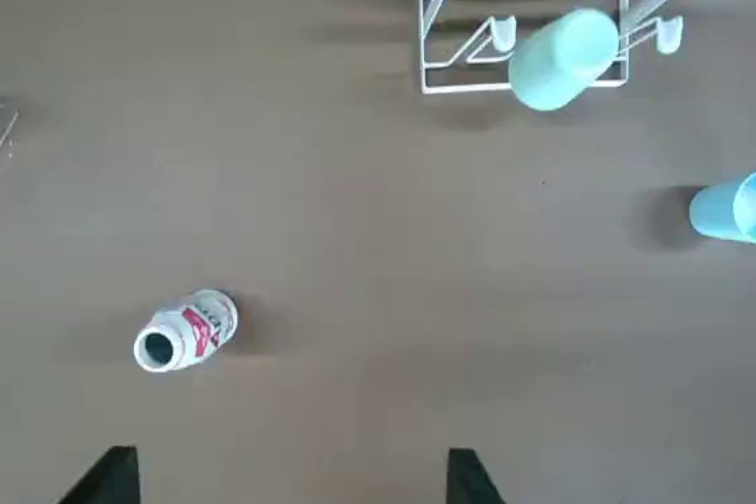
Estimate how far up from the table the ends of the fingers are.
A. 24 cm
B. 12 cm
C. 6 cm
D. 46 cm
D
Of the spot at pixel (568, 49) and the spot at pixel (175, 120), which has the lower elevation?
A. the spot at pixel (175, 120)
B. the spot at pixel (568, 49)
A
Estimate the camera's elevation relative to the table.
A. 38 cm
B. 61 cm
B
